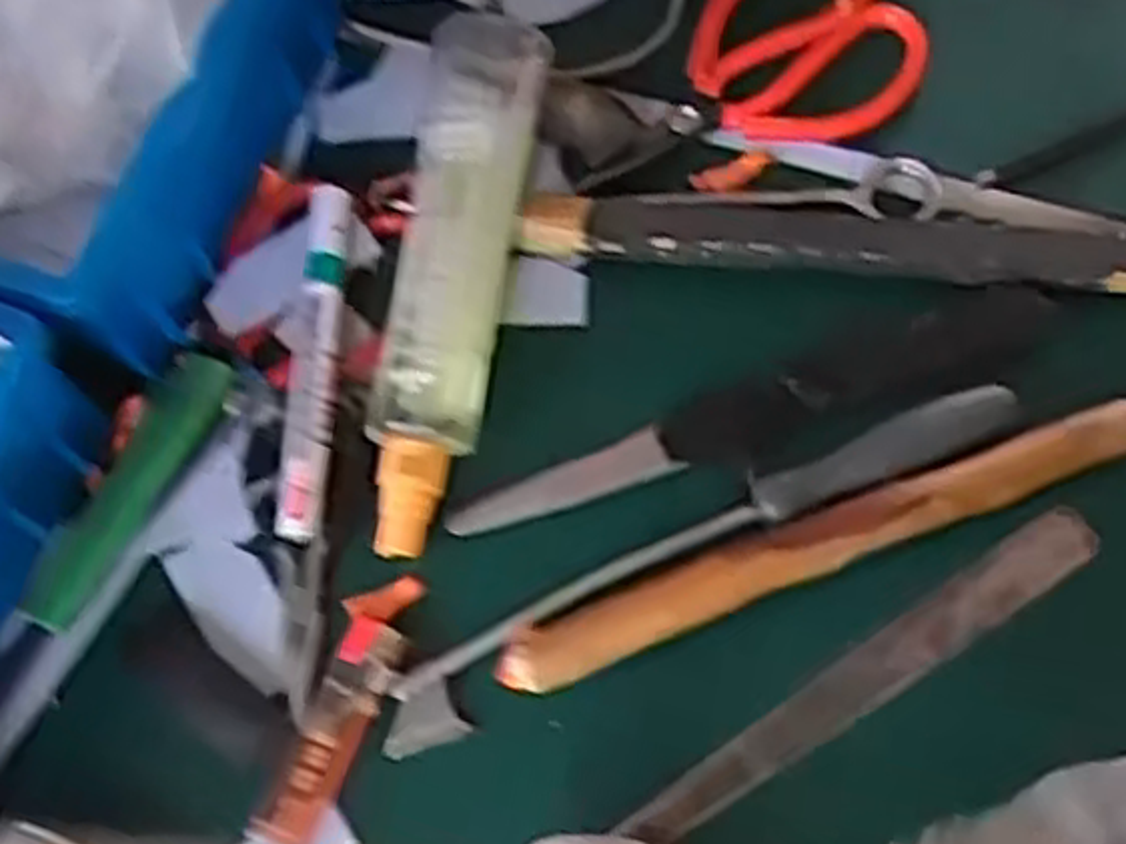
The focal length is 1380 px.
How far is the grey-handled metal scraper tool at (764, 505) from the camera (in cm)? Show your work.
Edges: (386, 736), (1008, 385)
True span across the view ≈ 26.4 cm
Apparent span = √((1008 - 386)² + (736 - 385)²) = 714 px
Depth = focal length · true span / apparent span = 1380 · 26.4 / 714 = 51.0 cm
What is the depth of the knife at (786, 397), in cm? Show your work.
Edges: (456, 535), (1041, 293)
True span across the view ≈ 24.5 cm
Apparent span = √((1041 - 456)² + (535 - 293)²) = 633 px
Depth = focal length · true span / apparent span = 1380 · 24.5 / 633 = 53.4 cm
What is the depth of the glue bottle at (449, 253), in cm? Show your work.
Edges: (497, 13), (401, 557)
True span across the view ≈ 21.4 cm
Apparent span = √((497 - 401)² + (557 - 13)²) = 552 px
Depth = focal length · true span / apparent span = 1380 · 21.4 / 552 = 53.5 cm
